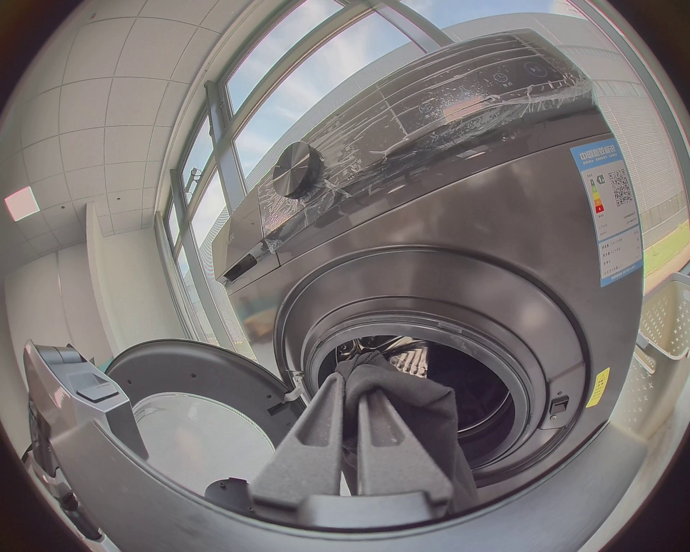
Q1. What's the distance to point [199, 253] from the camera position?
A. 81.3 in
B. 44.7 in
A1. A

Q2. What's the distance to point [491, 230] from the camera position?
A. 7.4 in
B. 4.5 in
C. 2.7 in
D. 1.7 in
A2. B

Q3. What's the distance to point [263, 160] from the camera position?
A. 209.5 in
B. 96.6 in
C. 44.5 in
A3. C

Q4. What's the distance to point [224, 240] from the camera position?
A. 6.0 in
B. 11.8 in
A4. B

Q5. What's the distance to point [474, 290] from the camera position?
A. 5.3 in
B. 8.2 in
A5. A

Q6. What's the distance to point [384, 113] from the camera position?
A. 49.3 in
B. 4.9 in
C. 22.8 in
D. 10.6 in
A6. B

